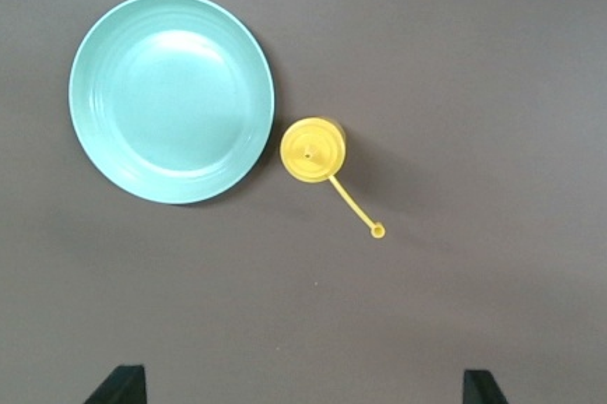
Query: Alignment to the mint-green plate at pixel (171,83), two components please: lateral and vertical.
a. 16 cm left and 12 cm down
b. 16 cm left and 12 cm up
c. 16 cm right and 12 cm down
d. 16 cm right and 12 cm up
Result: b.
Query: how far ahead along the gripper direction is the mint-green plate at pixel (171,83)
a. 39 cm
b. 18 cm
c. 84 cm
Result: a.
